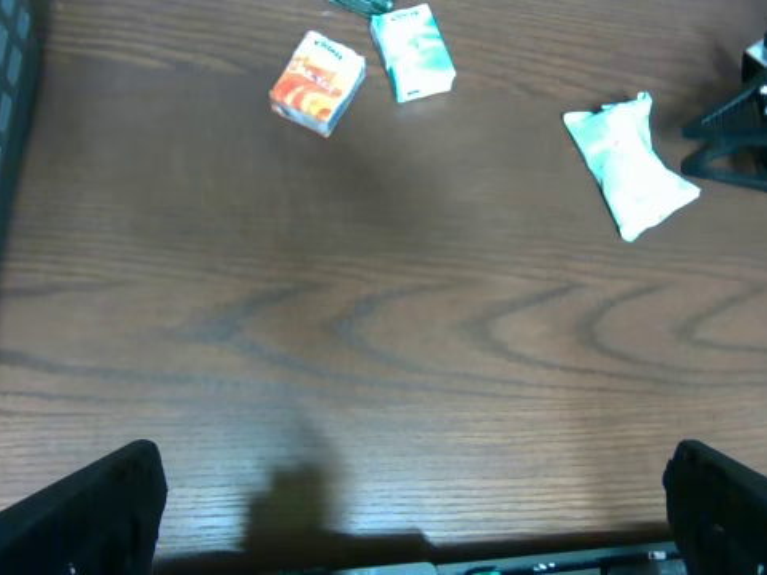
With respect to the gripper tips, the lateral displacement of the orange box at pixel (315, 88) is seventy-five millimetres left.
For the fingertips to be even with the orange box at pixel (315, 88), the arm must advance three hundred seventy-one millimetres.
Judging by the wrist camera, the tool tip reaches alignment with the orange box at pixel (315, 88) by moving up.
